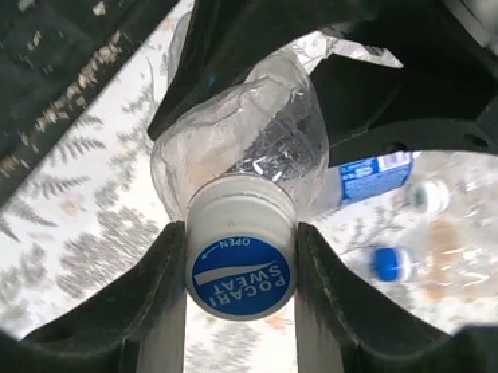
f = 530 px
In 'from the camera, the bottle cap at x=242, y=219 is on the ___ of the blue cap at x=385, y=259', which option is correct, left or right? left
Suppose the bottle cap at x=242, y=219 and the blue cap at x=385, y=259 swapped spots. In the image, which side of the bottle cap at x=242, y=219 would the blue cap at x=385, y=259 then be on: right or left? left
